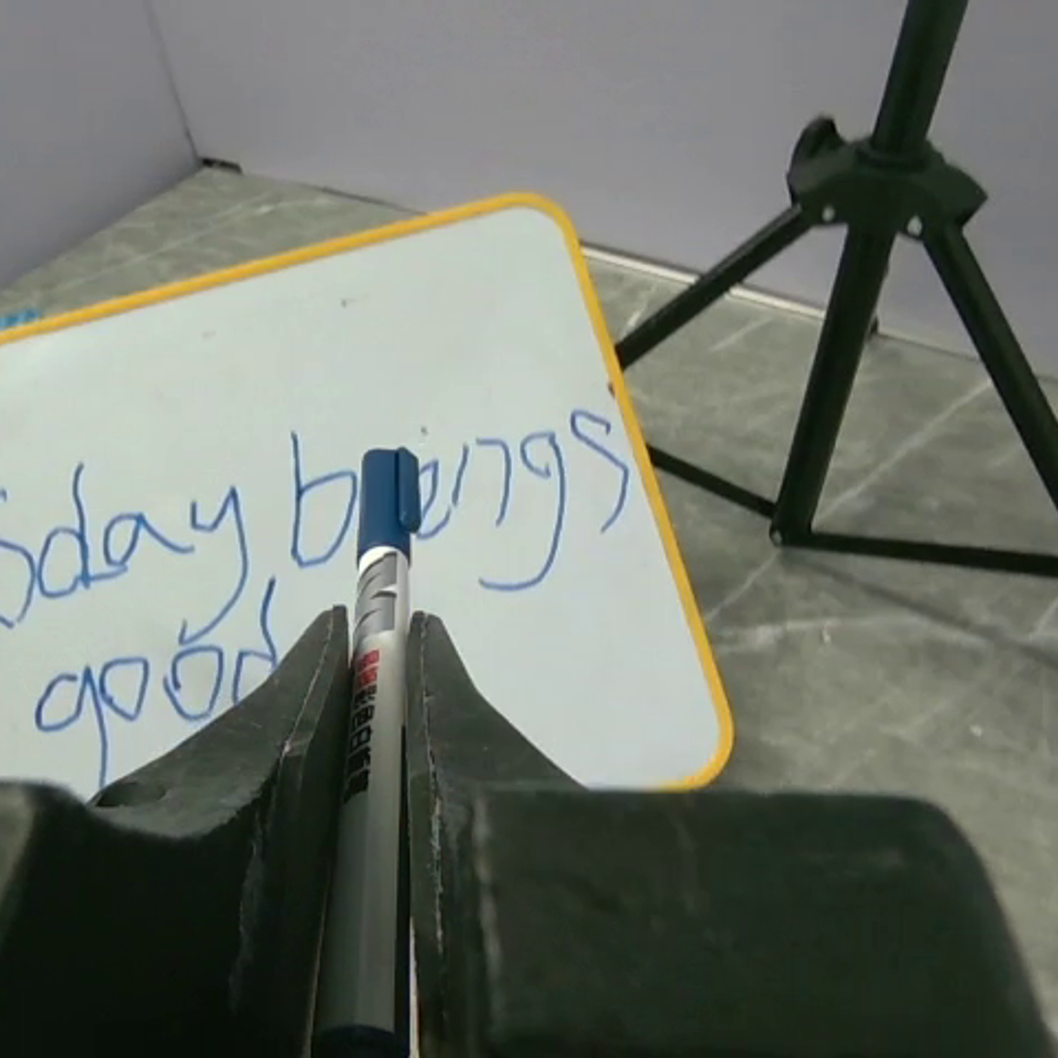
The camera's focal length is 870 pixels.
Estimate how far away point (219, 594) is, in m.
0.380
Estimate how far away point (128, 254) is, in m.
0.837
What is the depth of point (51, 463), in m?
0.387
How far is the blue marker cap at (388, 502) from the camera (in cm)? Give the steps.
True size ≈ 1.3 cm
Edges: (360, 502), (419, 502)
Size in the image = 419 - 360 = 59 px
Depth = focal length * true size / size in the image = 870 * 1.3 / 59 = 19.2 cm
